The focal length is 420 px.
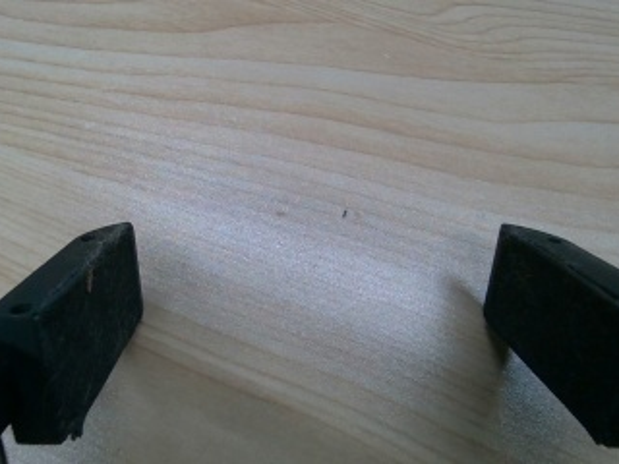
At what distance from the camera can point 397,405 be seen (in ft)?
0.302

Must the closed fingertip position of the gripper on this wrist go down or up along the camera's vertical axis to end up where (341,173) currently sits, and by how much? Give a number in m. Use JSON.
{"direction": "up", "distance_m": 0.023}

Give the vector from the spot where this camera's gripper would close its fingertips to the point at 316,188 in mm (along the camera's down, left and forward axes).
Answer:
(-18, -1, 3)

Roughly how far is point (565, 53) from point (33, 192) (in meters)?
0.172

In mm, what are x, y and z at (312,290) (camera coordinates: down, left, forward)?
(14, 0, 102)

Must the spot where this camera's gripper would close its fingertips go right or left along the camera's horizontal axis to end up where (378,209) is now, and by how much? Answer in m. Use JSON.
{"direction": "right", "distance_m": 0.018}

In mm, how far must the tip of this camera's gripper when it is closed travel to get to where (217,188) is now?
31

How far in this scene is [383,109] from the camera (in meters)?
0.130

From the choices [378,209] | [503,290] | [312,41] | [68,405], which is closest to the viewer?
[68,405]

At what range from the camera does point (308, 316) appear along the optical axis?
0.326 feet

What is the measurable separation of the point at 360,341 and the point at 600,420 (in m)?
0.045

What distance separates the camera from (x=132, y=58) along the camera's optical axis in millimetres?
134

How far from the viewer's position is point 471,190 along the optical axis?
119 mm

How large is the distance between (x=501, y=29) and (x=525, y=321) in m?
0.113

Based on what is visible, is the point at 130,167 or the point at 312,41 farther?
the point at 312,41

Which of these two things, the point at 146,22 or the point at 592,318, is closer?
the point at 592,318

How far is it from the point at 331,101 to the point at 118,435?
0.346 feet

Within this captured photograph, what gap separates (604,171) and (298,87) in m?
0.091

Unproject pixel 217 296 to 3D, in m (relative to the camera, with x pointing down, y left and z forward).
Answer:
(0.016, 0.022, 0.100)

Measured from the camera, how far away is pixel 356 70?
0.137m

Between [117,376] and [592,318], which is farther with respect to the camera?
[117,376]

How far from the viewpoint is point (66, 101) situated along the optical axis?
0.124m

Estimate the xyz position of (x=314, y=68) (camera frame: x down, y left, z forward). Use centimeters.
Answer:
(-5.3, -0.1, 13.6)

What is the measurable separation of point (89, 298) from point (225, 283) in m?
0.039

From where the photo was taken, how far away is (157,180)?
11.3cm

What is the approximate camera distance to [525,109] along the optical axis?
0.133m

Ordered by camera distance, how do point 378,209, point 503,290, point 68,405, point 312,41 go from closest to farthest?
point 68,405
point 503,290
point 378,209
point 312,41
